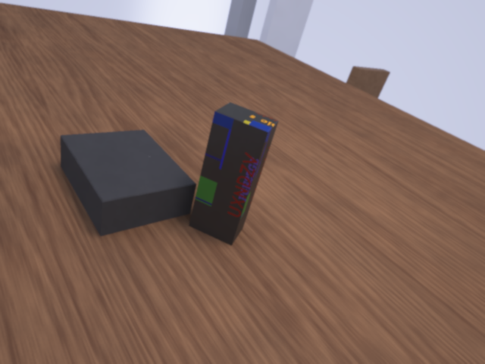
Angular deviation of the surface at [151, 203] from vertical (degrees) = 0 degrees
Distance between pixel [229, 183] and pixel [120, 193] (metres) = 0.08 metres
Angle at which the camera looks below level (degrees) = 30 degrees
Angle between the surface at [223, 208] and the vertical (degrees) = 0 degrees
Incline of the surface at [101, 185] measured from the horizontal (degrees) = 0 degrees
